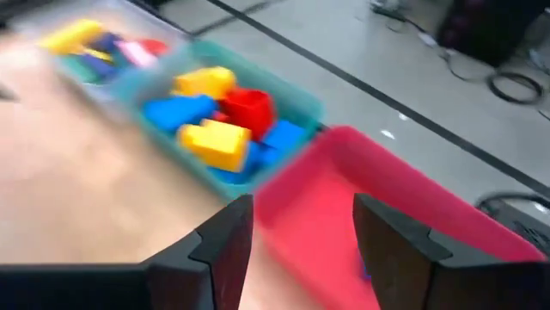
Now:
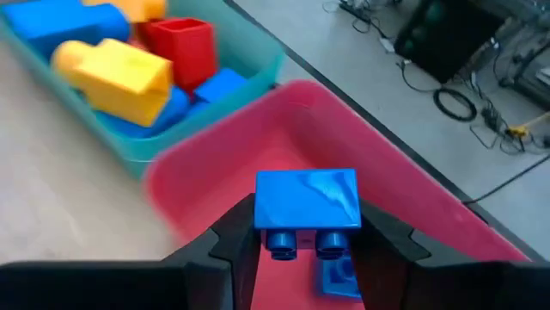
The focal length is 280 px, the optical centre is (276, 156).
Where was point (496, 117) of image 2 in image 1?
out of view
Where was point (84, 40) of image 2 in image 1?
[193, 123]
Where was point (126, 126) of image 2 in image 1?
[224, 174]
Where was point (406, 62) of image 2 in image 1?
[450, 53]
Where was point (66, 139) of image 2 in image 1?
[183, 186]
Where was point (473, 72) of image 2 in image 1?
[532, 50]
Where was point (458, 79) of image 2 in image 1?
[516, 60]
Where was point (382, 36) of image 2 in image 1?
[420, 31]
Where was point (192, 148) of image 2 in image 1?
[273, 187]
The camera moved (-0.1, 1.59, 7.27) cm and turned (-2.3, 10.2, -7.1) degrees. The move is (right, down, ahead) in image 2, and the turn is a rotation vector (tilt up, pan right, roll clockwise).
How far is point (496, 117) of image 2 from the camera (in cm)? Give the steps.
In image 1: out of view, so can't triangulate
Depth ≈ 184.3 cm
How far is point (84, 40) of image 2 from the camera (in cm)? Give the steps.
In image 1: (193, 123)
Lens distortion: small
With the camera's turn undone = (193, 123) rotated by (2.3, -10.2, 7.1) degrees = (140, 95)
Parallax in x = 140 − 84 = 56 px
Pixels from centre = 140 − 276 = -136 px
Depth = (focal length × move right − pixels from centre × move ahead) / parallax = (280 × (-0.1) − (-136) × 7.27) / 56 = (-28 − (-988.72)) / 56 = 960.72 / 56 = 17.2 cm
